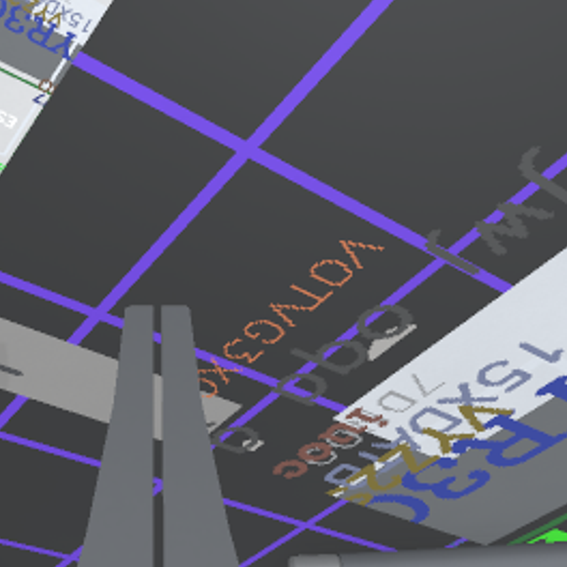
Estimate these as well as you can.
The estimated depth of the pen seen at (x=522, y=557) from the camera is 24 cm.
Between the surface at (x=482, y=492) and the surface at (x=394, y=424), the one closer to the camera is the surface at (x=394, y=424).
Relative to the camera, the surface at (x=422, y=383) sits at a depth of 18 cm.
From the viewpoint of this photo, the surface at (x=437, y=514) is 23 cm away.
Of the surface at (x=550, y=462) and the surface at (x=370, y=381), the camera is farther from the surface at (x=550, y=462).
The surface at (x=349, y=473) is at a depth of 21 cm.
